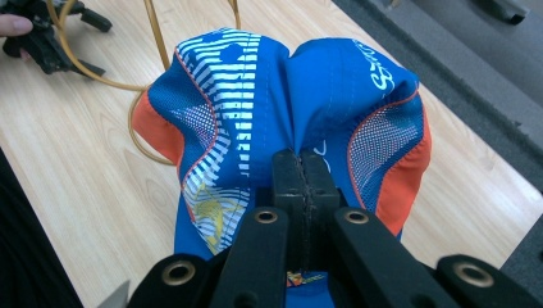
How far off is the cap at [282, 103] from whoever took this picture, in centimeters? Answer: 12 cm
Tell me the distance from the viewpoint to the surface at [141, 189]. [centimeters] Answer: 37 cm
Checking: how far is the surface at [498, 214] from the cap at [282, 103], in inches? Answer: 18 in
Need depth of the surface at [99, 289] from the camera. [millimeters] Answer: 323 mm
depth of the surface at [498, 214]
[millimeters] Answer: 413 mm
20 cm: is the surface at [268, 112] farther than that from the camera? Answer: no
